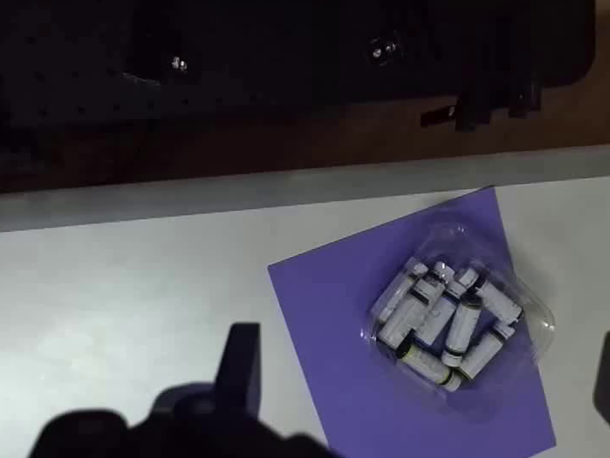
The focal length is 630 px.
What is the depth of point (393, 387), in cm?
69.4
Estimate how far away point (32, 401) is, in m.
0.62
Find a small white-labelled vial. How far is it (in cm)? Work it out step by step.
Pixel: (465, 320)
Edges: (447, 366), (474, 295)
Span in the image = √((474 − 447)² + (366 − 295)²) = 76 px
True span ≈ 8.1 cm
Distance = focal length × true span / span in the image = 630 × 8.1 / 76 = 67.1 cm
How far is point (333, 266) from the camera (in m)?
0.66
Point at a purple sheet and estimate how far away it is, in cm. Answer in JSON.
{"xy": [411, 442], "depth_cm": 71.1}
